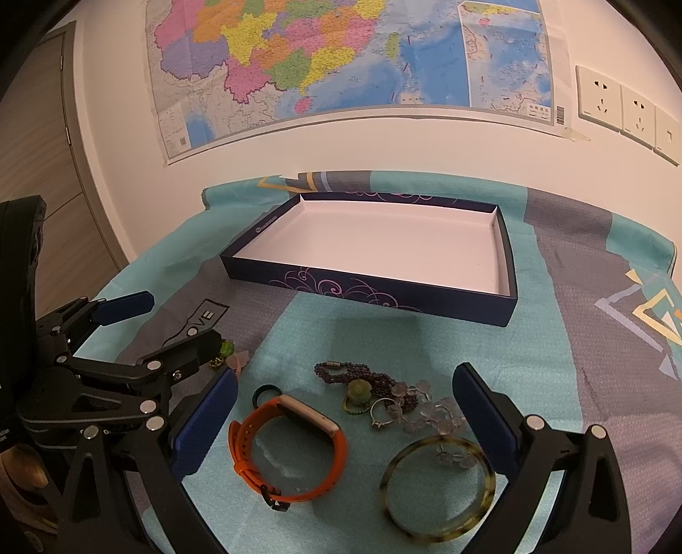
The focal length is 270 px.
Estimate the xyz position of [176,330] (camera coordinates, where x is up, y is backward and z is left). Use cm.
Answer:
(-5.3, -23.3, 17.3)

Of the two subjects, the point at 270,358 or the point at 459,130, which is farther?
the point at 459,130

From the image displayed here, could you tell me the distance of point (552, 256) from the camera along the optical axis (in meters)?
0.242

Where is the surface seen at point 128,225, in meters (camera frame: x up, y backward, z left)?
(0.276, -0.973, 1.050)

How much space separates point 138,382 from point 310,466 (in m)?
0.103

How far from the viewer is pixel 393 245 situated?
29.6 cm

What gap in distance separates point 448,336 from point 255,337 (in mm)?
160

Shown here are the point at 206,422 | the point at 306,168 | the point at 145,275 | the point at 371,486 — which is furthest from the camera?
the point at 306,168

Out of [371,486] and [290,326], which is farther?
[290,326]

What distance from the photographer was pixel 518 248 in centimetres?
26.1

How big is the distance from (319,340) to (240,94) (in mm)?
515

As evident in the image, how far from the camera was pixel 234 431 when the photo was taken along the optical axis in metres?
0.133

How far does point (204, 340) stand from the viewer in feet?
0.417

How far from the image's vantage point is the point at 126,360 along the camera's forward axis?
0.668 ft

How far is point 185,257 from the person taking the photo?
36.6 cm

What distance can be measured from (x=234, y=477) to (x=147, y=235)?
118.1 cm

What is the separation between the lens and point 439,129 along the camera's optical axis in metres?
0.337

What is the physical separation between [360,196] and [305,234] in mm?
99

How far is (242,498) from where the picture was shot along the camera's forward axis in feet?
0.344

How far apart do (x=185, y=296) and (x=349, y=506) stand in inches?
11.14

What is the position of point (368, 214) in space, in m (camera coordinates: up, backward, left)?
(0.089, -0.368, -0.039)

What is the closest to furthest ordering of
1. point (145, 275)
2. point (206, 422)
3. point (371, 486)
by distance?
point (206, 422)
point (371, 486)
point (145, 275)

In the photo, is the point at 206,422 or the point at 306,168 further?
the point at 306,168
